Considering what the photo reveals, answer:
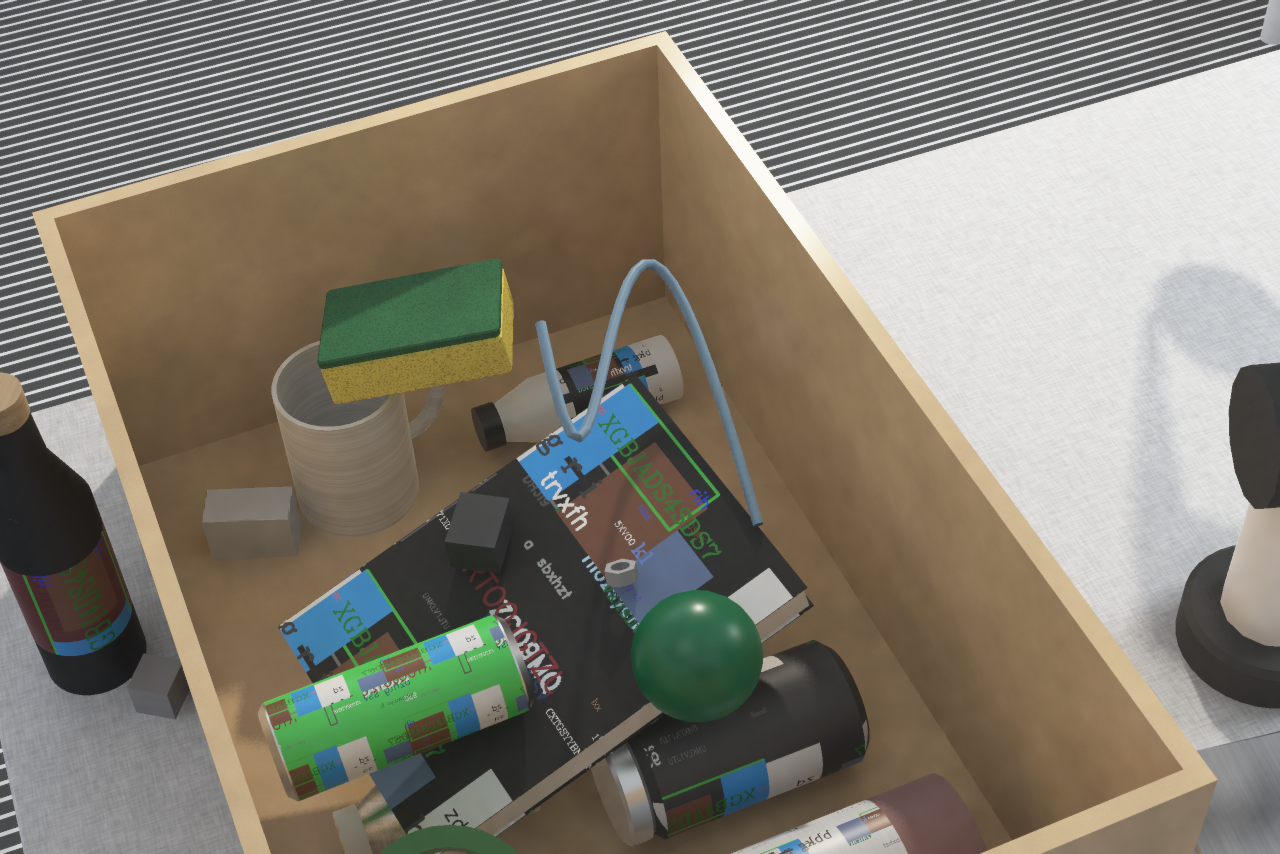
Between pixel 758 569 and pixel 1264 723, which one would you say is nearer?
pixel 758 569

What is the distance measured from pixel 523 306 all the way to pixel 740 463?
0.318 meters

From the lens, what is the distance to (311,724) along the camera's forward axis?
983mm

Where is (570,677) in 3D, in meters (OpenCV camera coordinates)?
(-0.037, 0.133, 1.046)

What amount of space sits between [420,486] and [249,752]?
8.57 inches

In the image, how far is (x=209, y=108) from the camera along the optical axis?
8.282ft

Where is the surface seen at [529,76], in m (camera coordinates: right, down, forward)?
(-0.068, -0.215, 1.213)

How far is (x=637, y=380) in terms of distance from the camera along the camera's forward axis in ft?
3.672

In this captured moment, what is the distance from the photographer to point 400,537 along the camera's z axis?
125.1 cm

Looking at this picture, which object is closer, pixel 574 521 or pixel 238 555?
pixel 574 521

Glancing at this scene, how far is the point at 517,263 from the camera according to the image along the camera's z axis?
131.1 cm

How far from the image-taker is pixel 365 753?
0.990 metres

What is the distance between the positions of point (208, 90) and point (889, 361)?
67.21 inches

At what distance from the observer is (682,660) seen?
3.183 ft

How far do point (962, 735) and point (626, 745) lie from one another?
0.643ft

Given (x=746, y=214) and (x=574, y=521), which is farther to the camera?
(x=746, y=214)

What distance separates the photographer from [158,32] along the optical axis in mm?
2638
